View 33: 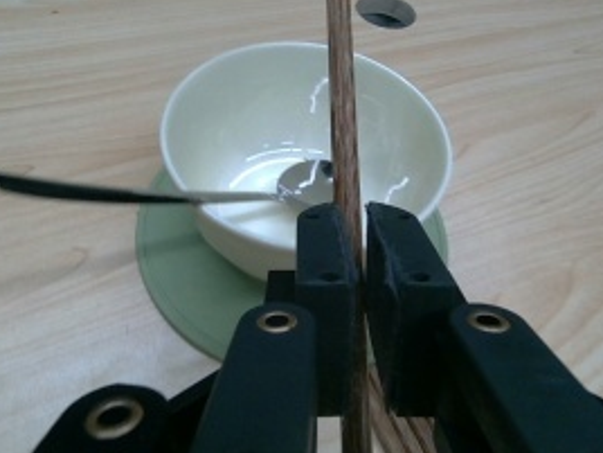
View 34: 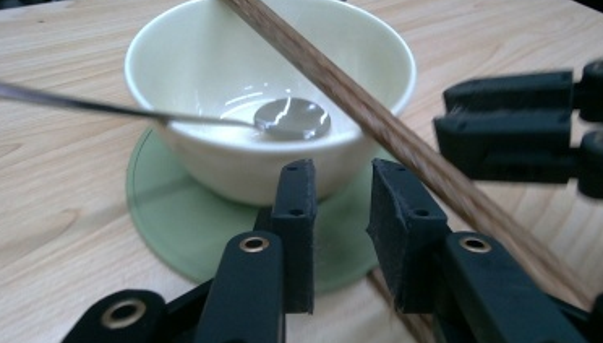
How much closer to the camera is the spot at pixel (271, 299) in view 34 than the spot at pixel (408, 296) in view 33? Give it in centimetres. 2.7 cm
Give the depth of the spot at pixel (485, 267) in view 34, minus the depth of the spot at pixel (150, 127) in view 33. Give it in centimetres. -28.7 cm
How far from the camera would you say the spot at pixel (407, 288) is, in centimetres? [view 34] ~8.0 cm
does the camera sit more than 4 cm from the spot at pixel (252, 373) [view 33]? yep
